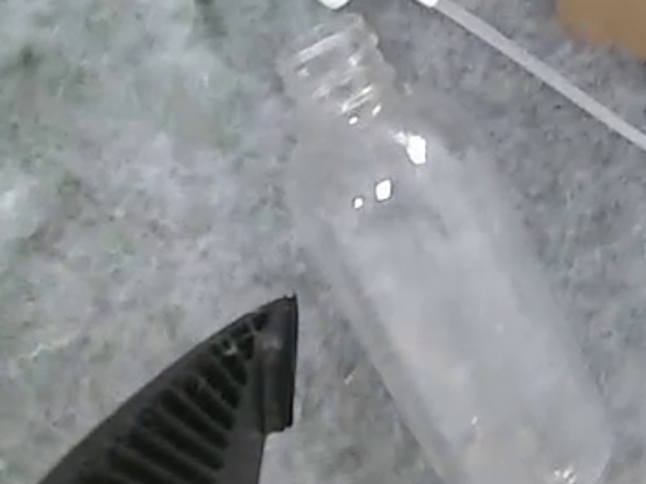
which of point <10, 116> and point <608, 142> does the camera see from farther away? Point <608, 142>.
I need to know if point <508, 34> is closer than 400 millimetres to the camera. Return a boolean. True
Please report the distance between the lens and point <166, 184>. Around 183 millimetres.
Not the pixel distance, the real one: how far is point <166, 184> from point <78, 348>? Around 41 millimetres.
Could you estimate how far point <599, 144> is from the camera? Around 207 millimetres.
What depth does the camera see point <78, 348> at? Around 187 millimetres.
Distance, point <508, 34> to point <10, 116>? Around 112 millimetres.
